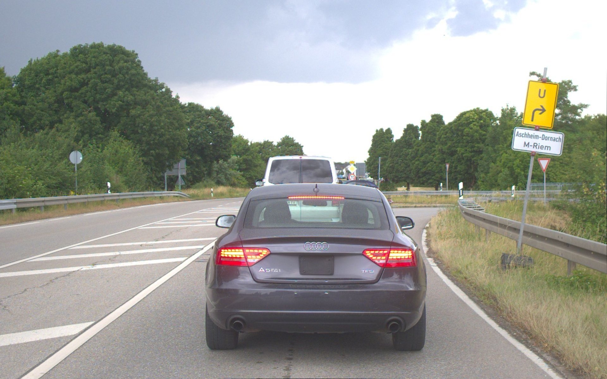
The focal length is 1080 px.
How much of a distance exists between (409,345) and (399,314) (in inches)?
24.9

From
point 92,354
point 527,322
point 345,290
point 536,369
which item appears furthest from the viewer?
point 527,322

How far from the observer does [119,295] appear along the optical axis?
43.5ft

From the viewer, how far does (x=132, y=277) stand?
15590mm

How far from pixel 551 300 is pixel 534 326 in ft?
4.49

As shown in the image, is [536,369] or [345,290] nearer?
[345,290]

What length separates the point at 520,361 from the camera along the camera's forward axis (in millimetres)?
8795

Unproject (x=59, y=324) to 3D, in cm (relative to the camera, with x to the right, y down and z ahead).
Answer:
(-238, 136, 1069)

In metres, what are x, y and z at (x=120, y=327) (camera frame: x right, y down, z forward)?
(-1.77, 1.38, 10.60)

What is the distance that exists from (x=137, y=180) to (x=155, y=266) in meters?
52.9

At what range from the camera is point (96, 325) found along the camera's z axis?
10.7 meters

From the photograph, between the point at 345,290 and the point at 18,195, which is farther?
the point at 18,195

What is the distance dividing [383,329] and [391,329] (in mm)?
57

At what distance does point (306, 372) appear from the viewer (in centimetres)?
824

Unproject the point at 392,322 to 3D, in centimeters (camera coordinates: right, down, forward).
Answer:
(68, 102, 807)

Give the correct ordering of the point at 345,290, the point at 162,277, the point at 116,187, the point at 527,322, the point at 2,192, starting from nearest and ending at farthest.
1. the point at 345,290
2. the point at 527,322
3. the point at 162,277
4. the point at 2,192
5. the point at 116,187

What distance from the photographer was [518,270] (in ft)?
47.0

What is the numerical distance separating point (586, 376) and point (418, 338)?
1.30 meters

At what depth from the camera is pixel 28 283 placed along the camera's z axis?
14.7 meters

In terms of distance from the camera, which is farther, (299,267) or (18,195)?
(18,195)

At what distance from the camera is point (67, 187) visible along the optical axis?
160 feet

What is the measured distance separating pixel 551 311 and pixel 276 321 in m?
3.81

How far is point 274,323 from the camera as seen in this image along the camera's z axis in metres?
7.99
